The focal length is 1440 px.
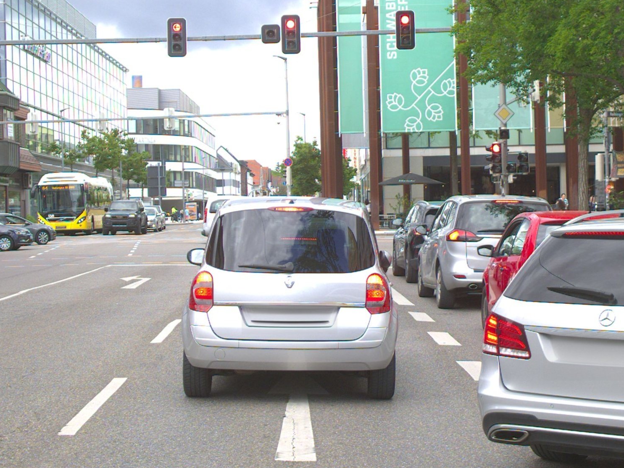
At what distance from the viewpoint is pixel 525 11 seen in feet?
90.4

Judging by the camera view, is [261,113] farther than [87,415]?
Yes

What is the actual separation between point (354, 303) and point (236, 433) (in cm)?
157

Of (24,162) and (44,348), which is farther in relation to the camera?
(24,162)

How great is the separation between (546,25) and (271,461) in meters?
20.0

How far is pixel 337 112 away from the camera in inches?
2938

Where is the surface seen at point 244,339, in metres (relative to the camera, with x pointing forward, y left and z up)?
(10.72, 0.50, -0.78)

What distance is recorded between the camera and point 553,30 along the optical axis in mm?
27603

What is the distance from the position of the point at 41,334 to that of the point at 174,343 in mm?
1776

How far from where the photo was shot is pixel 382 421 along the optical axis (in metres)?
10.5

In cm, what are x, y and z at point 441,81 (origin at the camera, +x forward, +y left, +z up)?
(6872, -620, 725)

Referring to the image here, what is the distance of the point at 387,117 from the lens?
225ft

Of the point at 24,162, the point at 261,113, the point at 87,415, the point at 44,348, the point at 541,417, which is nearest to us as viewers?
the point at 541,417

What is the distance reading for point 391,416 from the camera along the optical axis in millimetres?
10546

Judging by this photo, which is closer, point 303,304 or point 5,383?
point 303,304

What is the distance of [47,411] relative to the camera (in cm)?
1044

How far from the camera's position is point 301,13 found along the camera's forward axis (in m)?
38.4

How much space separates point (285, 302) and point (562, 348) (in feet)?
12.1

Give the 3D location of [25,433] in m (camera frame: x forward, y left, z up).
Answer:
(9.43, 1.87, -1.30)

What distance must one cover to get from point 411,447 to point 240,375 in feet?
8.18

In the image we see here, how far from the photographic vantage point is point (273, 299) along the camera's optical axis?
10.7 m

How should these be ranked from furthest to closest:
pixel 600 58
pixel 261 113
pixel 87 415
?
pixel 261 113
pixel 600 58
pixel 87 415

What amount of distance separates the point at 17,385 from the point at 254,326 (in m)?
2.43
